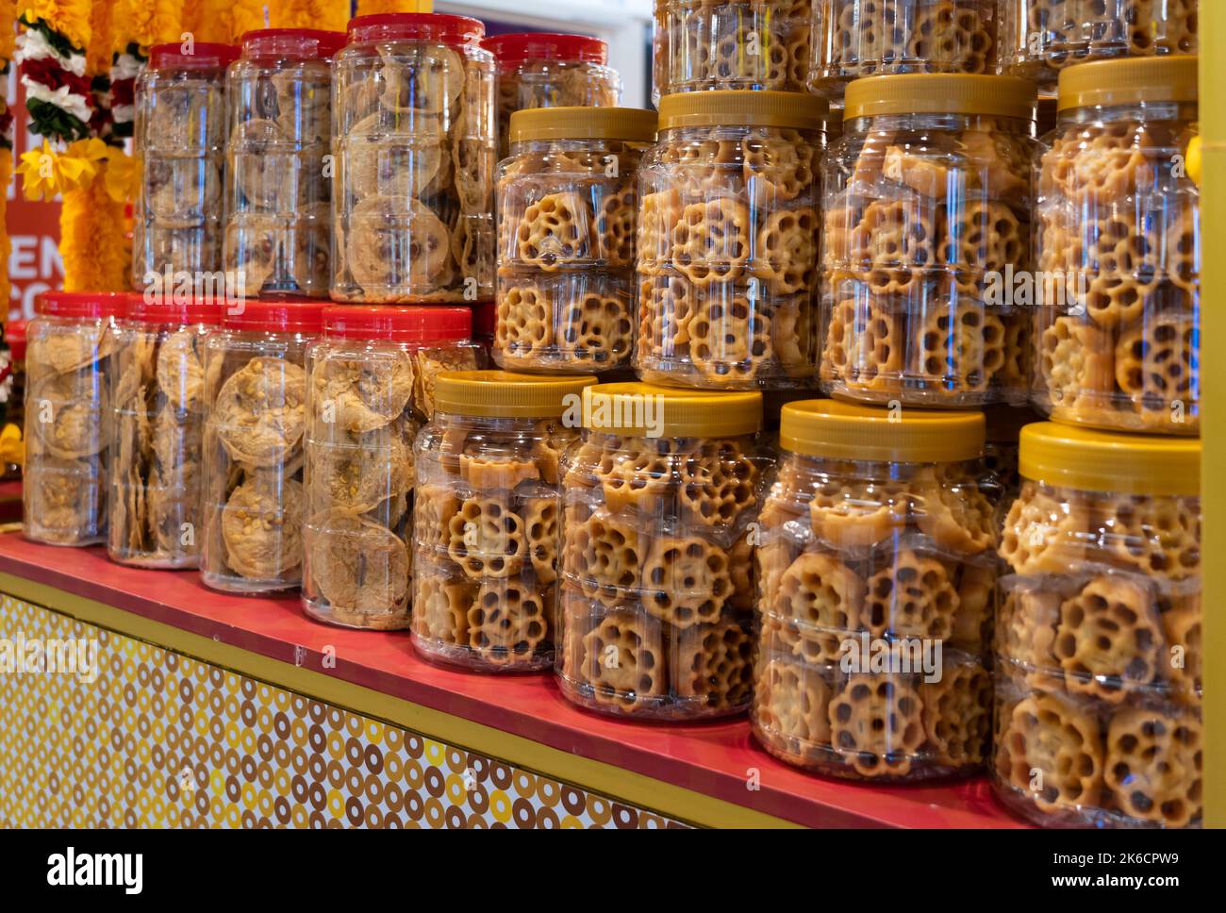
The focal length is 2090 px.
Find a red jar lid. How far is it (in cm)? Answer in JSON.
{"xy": [397, 323], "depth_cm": 133.4}
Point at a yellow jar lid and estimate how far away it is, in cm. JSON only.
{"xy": [879, 432], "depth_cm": 105.1}
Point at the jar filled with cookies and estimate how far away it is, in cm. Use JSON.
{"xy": [1101, 633], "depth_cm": 98.0}
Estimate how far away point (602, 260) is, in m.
1.259
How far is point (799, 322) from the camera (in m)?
1.187
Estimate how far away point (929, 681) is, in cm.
105.2
